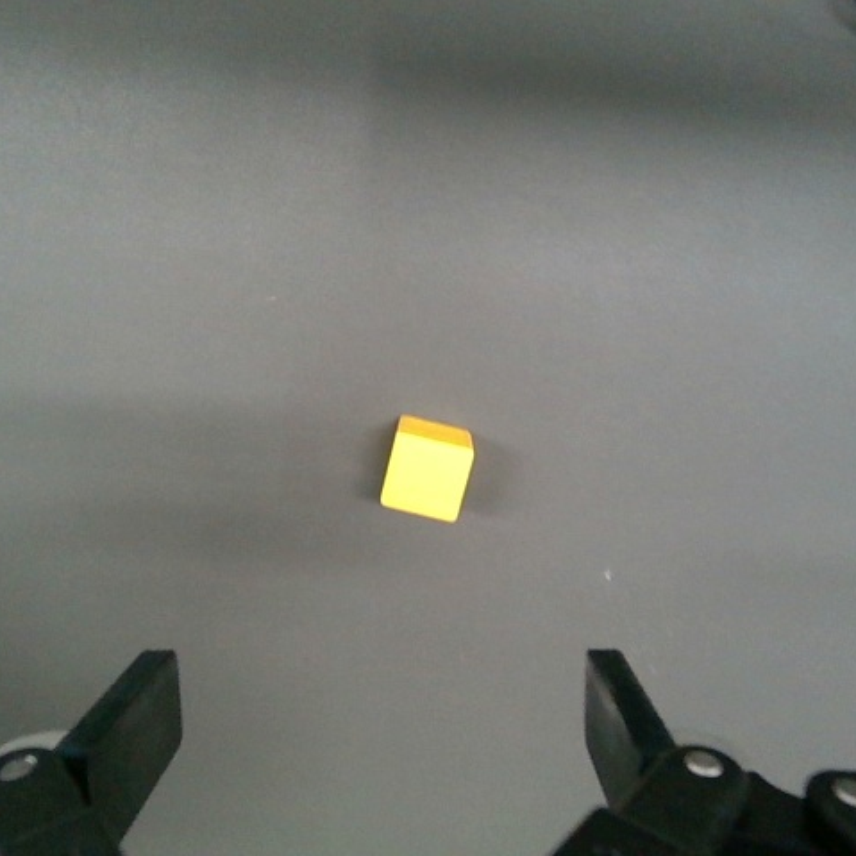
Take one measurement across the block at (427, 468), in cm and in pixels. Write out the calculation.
True span ≈ 5.5 cm
Edge pixels: (387, 459), (470, 479)
Apparent span = √((470 − 387)² + (479 − 459)²) = 85 px
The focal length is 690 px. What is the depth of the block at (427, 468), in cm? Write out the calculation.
Depth = focal length × true span ÷ apparent span = 690 × 5.5 ÷ 85 = 44.6 cm
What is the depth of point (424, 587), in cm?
51.5
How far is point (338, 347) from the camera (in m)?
0.473
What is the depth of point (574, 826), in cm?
56.5
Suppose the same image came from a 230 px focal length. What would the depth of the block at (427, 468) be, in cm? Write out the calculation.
Depth = focal length × true span ÷ apparent span = 230 × 5.5 ÷ 85 = 14.9 cm
